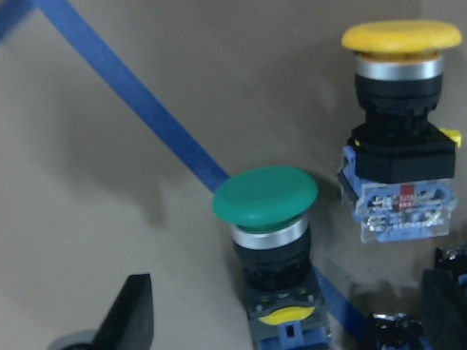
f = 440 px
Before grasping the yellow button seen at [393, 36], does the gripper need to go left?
Nope
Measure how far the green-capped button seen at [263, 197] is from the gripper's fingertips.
About 35 mm
